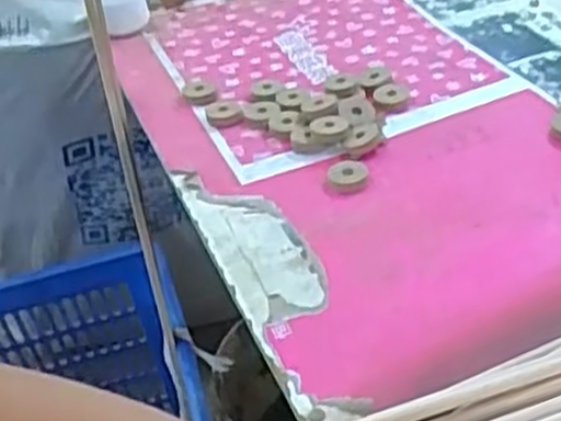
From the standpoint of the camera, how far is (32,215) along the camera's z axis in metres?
1.231

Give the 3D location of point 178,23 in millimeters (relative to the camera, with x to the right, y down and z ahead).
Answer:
(-117, -216, 1010)

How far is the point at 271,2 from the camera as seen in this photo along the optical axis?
1.003 m

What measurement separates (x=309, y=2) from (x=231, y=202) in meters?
0.374

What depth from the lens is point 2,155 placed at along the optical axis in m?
1.145

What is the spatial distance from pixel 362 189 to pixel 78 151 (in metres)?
0.562

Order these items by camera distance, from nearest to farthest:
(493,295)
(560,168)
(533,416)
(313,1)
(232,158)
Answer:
(533,416) < (493,295) < (560,168) < (232,158) < (313,1)

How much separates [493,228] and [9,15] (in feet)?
2.195

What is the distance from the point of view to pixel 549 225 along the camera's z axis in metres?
0.629

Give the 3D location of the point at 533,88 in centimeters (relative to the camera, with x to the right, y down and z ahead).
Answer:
(23.9, -11.6, 78.6)

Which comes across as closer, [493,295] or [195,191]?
[493,295]

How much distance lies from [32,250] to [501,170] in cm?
81.1

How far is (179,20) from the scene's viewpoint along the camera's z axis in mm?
1016

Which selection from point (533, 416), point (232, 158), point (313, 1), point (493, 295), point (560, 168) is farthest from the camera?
point (313, 1)

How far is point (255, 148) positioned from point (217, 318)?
2.325 ft

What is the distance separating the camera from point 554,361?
0.477 meters

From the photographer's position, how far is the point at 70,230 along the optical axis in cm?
125.0

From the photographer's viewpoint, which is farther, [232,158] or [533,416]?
[232,158]

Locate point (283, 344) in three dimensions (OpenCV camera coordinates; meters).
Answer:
(0.002, 0.092, 0.575)

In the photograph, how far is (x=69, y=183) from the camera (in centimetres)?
119.3

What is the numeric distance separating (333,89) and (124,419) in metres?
0.535

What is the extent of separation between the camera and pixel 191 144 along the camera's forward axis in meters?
0.791

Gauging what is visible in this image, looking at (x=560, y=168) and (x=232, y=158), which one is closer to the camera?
(x=560, y=168)
